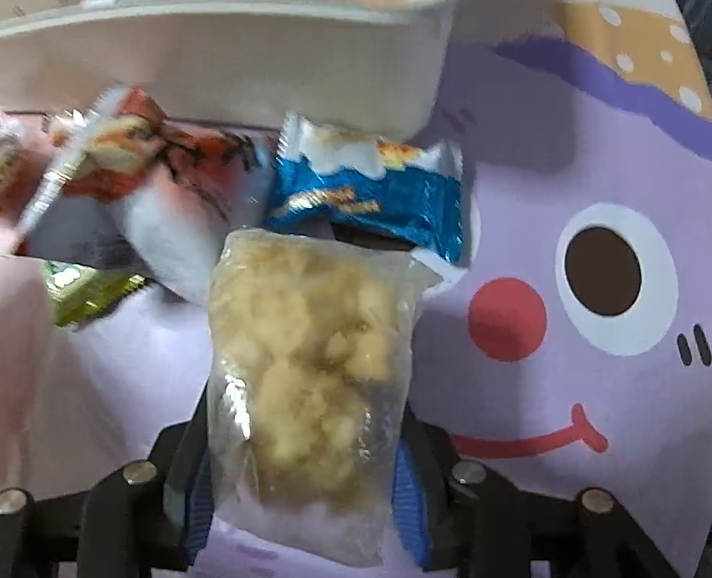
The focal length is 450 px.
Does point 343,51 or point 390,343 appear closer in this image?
point 390,343

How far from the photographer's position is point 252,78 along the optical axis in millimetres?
148

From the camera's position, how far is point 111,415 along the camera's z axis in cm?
16.6

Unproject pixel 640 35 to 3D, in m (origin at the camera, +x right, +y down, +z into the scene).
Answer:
(0.184, -0.153, 0.202)

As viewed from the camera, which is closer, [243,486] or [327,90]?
[243,486]

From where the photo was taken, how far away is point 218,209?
14.0 centimetres

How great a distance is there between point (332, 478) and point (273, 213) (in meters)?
0.10

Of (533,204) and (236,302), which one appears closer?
(236,302)

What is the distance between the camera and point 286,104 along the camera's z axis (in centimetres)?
16.3

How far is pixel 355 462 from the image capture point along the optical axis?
0.09 m

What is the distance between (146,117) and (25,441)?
0.17 m

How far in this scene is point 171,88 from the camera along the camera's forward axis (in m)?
0.16

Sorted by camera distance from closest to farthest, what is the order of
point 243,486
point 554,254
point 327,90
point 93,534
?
point 93,534, point 243,486, point 327,90, point 554,254

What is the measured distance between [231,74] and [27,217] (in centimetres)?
9.4

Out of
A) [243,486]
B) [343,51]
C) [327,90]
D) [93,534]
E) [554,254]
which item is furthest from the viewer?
[554,254]

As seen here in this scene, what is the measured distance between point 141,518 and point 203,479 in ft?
0.06

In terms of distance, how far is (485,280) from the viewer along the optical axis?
0.17 meters

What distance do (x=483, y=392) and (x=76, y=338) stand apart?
0.585 feet

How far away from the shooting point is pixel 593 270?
170mm

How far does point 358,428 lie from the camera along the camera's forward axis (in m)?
0.09

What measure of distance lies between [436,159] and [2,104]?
10.58 inches

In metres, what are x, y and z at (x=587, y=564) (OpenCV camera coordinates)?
(0.039, 0.044, 0.054)

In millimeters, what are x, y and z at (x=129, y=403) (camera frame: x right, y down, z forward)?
(-95, 50, 167)
